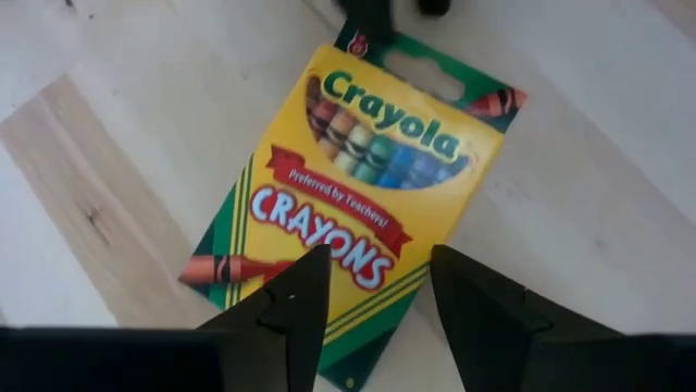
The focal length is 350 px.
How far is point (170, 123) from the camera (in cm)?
13.8
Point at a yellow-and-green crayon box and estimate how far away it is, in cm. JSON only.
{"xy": [363, 173], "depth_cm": 11.5}
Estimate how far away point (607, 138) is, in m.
0.120
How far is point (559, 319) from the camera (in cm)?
6.1
